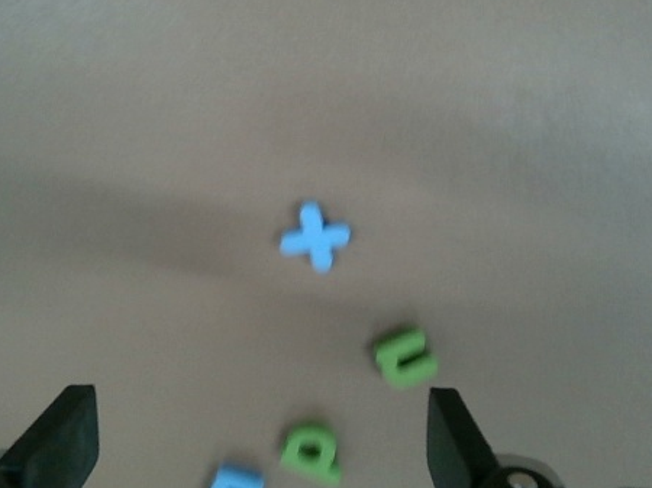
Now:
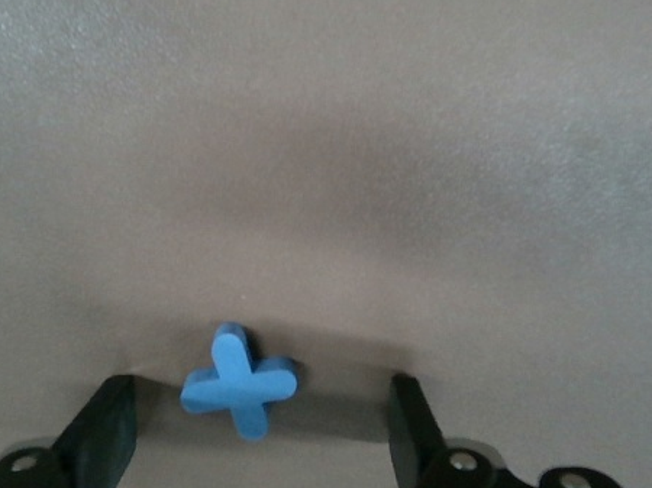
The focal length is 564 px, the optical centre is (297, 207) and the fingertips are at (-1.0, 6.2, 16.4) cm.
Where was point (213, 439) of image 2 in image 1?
[293, 278]
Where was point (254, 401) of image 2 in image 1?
[323, 248]
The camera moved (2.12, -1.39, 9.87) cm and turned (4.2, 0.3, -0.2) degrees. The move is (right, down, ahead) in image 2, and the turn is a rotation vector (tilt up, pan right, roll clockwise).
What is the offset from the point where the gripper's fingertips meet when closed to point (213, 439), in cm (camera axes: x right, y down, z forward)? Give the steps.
In image 1: (293, 278)
Lens distortion: small
Without the rotation = (293, 278) rotated by (-4.2, -0.3, 0.2) degrees = (290, 320)
Shift in y = 320 - 439 = -119 px
Pixels from centre = 320 - 207 = 113 px
Depth = (focal length * move down - pixels from centre * move ahead) / shift = (564 * (-1.39) - 113 * 9.87) / (-119) = (-783.96 - 1115.31) / (-119) = -1899.27 / (-119) = 16.0 cm
Right of the camera = (x - centre x) * depth / focal length = (213 - 297) * 16.0 / 564 = -2.4 cm
Down from the camera = (y - centre y) * depth / focal length = (439 - 207) * 16.0 / 564 = 6.6 cm
Offset = (right, down, depth) - fingertips = (-2.4, 6.6, 16.0) - (-1.0, 6.2, 16.4) = (-1.4, 0.4, -0.4) cm
Is that point where the fingertips would close? yes
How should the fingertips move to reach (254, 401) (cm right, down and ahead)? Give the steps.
In image 1: (323, 248)
Lens distortion: small
Without the rotation = (323, 248) rotated by (-4.2, -0.3, 0.2) degrees = (320, 290)
Shift in y = 290 - 401 = -111 px
Pixels from centre = 290 - 207 = 83 px
Depth = (focal length * move down - pixels from centre * move ahead) / shift = (564 * (-1.39) - 83 * 9.87) / (-111) = (-783.96 - 819.21) / (-111) = -1603.17 / (-111) = 14.4 cm
Right of the camera = (x - centre x) * depth / focal length = (254 - 297) * 14.4 / 564 = -1.1 cm
Down from the camera = (y - centre y) * depth / focal length = (401 - 207) * 14.4 / 564 = 5.0 cm
Offset = (right, down, depth) - fingertips = (-1.1, 5.0, 14.4) - (-1.0, 6.2, 16.4) = (-0.1, -1.2, -2.0) cm
Is that point where the fingertips would close? maybe
